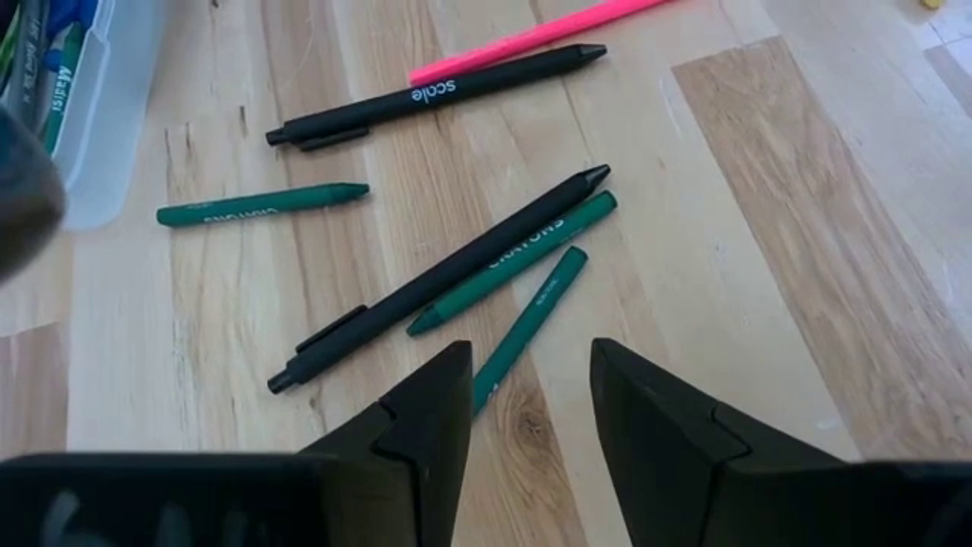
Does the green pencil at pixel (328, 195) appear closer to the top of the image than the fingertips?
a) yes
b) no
a)
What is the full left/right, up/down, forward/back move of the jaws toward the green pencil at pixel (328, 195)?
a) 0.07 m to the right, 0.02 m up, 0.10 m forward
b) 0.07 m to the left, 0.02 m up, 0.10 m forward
b)
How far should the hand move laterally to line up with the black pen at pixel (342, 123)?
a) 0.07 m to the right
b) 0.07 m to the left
b)
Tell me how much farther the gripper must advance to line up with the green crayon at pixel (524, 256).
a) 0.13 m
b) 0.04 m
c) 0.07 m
c)
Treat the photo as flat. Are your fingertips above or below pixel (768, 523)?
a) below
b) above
b)
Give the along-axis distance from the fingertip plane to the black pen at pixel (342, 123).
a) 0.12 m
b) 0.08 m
a)
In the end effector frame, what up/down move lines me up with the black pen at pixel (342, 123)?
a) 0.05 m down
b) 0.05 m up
b)
